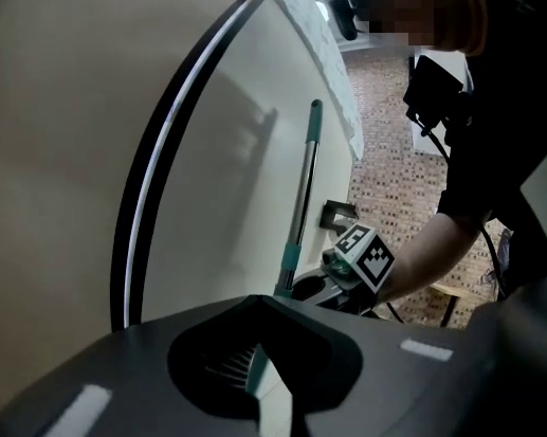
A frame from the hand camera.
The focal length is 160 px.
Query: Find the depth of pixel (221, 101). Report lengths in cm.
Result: 17.9 cm.
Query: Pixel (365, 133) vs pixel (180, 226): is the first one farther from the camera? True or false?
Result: True.
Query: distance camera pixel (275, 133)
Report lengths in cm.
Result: 28.1 cm.
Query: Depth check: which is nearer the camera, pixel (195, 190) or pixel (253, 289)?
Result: Pixel (195, 190).
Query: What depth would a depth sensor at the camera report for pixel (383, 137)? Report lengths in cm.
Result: 210.1 cm.
